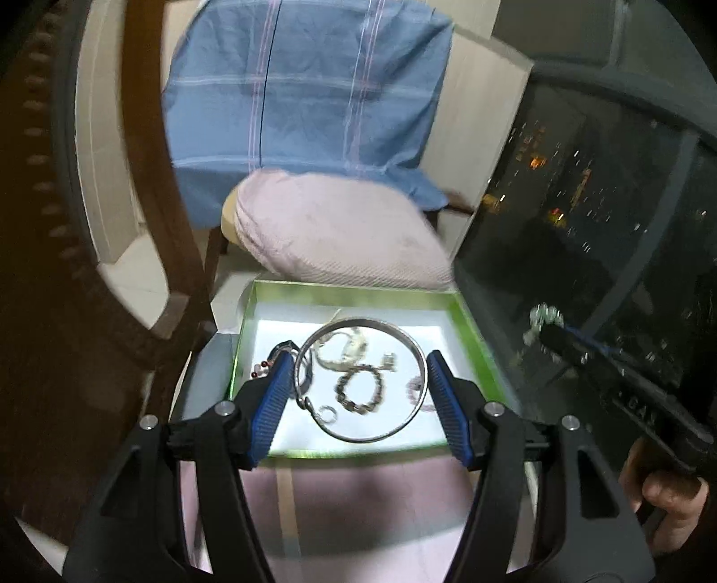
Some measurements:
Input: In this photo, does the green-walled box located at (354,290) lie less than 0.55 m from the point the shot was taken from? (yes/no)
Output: yes
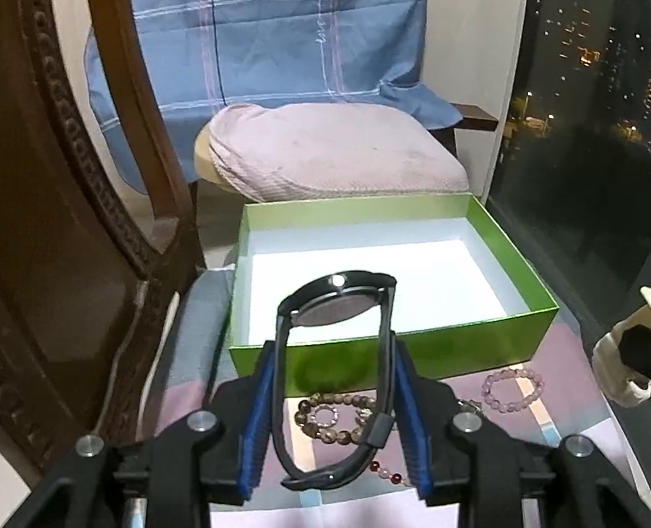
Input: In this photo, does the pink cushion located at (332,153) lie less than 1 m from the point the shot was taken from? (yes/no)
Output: yes
